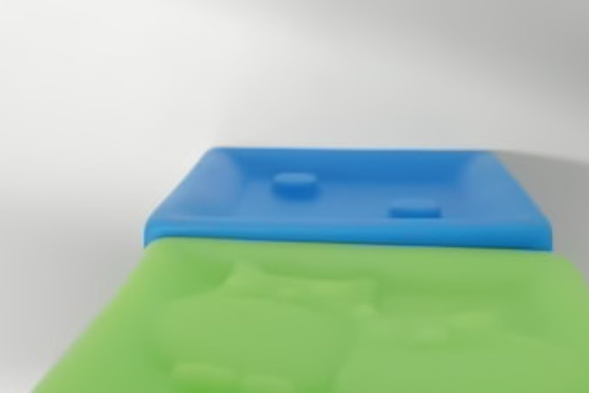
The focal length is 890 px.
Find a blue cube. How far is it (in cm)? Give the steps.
Location: (404, 197)
Endpoints: (171, 196), (532, 201)
Size in the image = √((532 − 171)² + (201 − 196)²) = 361 px
True size ≈ 5.3 cm
Distance = focal length × true size ÷ size in the image = 890 × 5.3 ÷ 361 = 13.1 cm
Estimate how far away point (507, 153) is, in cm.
16.4
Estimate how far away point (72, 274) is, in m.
0.171
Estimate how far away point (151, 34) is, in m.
0.159
